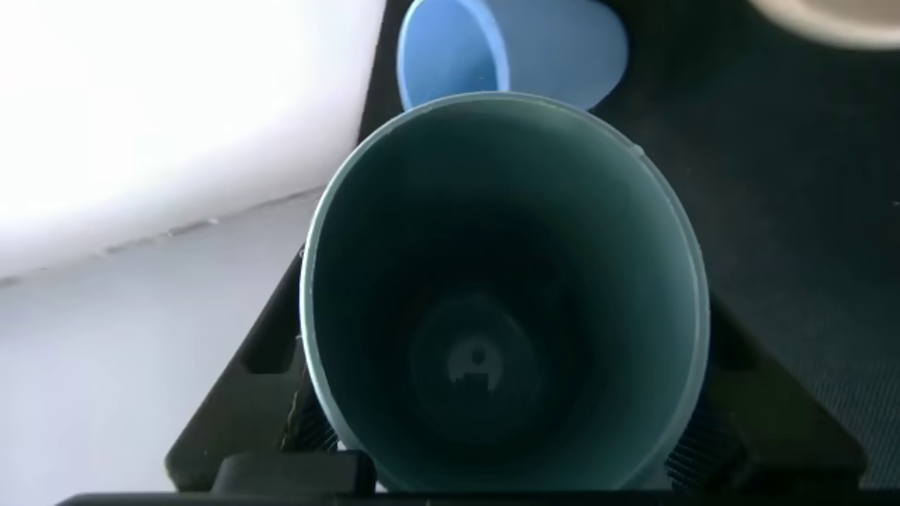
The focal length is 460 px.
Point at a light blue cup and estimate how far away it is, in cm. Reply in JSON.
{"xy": [542, 48], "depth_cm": 18.6}
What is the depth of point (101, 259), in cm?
51.9
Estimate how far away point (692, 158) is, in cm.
22.6
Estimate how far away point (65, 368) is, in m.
0.47
